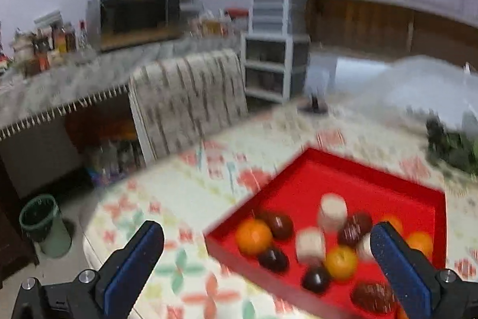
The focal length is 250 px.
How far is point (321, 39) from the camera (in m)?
1.694
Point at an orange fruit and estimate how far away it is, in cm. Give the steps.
Pixel: (252, 236)
Edge pixels: (237, 246), (268, 226)
Span in the image = √((268 − 237)² + (246 − 226)²) = 37 px
Physical span ≈ 3.6 cm
Depth = focal length × physical span / span in the image = 250 × 3.6 / 37 = 24.3 cm
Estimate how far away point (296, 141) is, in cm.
47.8
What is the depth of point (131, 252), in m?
0.076
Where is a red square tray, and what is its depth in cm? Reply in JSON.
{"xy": [317, 173], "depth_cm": 37.8}
